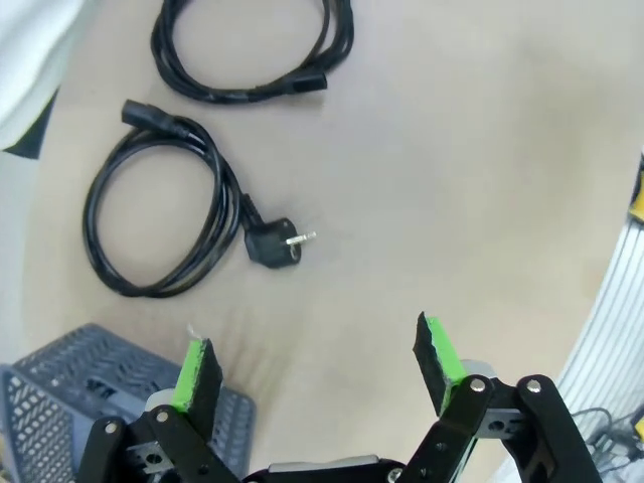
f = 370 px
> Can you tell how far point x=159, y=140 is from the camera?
~0.274 metres
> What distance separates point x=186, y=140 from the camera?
~0.274 metres
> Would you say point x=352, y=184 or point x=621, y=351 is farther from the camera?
point x=621, y=351
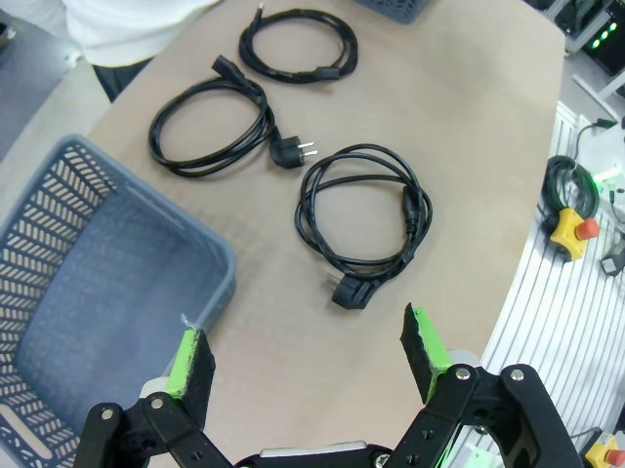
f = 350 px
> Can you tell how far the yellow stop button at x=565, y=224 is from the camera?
~0.561 metres
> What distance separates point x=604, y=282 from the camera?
~0.601 metres
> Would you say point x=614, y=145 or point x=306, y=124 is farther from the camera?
point x=614, y=145
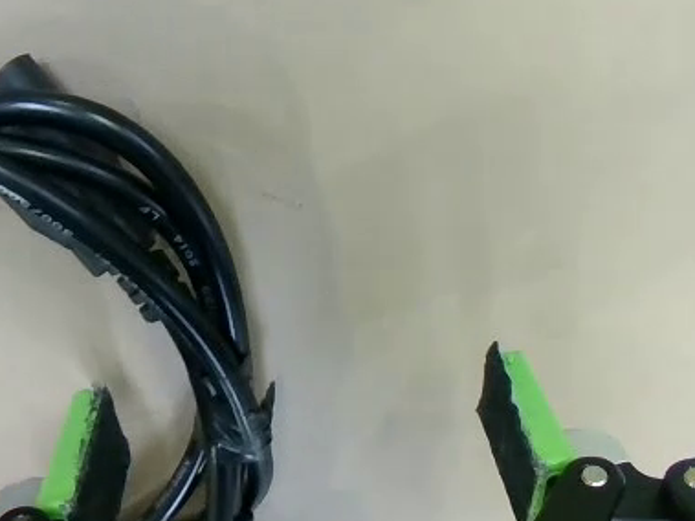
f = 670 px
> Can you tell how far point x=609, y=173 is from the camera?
~0.156 metres
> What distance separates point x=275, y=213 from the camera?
~0.147 metres
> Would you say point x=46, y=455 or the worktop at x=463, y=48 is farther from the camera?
point x=46, y=455
